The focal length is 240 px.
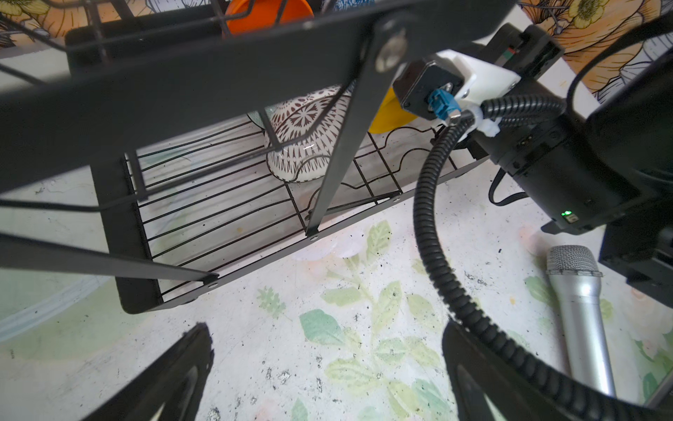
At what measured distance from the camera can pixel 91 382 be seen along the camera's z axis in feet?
0.71

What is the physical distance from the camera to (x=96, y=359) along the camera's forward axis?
221 millimetres

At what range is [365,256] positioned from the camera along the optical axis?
0.941 feet

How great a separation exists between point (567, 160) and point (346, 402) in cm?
27.4

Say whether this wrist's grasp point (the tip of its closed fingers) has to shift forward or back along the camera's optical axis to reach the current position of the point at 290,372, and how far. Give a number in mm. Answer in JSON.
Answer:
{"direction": "forward", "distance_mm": 147}

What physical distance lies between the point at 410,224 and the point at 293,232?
0.495 ft

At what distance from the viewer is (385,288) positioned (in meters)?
0.28

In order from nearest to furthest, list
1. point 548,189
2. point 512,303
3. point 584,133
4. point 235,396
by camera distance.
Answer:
1. point 584,133
2. point 548,189
3. point 235,396
4. point 512,303

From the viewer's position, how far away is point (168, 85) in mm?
45

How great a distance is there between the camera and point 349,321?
26.3 centimetres

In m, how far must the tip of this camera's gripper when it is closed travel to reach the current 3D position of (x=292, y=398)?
0.20

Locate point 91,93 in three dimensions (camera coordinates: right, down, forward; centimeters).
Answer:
(-4.1, -1.8, 4.1)

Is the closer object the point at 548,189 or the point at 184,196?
the point at 548,189

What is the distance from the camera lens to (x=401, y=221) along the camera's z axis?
0.31 metres

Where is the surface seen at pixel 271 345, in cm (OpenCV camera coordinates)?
(-5.9, 13.9, 24.6)

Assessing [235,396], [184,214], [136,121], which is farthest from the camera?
[184,214]

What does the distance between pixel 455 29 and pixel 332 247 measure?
0.788 feet

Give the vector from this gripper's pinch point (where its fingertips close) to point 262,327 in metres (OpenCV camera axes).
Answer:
(-0.069, 0.072, 0.155)

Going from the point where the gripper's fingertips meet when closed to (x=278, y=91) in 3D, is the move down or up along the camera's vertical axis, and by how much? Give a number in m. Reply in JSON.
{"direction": "up", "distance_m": 0.076}

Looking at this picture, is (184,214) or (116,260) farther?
(184,214)

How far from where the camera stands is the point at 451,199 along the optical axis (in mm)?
328

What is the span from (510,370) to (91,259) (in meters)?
0.14

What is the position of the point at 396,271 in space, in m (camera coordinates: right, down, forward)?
(0.083, 0.078, 0.288)

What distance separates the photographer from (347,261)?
282 mm

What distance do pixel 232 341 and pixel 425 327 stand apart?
0.21 metres

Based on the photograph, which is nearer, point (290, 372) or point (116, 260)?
point (116, 260)

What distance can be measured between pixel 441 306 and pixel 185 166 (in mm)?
345
